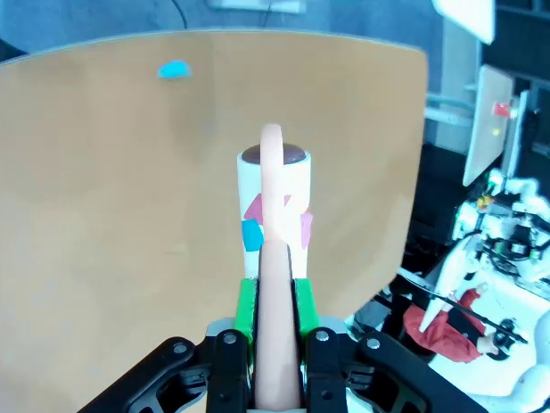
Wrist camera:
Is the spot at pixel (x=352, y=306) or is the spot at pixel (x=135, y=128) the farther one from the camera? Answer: spot at pixel (x=352, y=306)
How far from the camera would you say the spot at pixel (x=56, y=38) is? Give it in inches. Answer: 29.3
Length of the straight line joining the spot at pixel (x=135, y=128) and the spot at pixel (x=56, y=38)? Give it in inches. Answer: 33.9
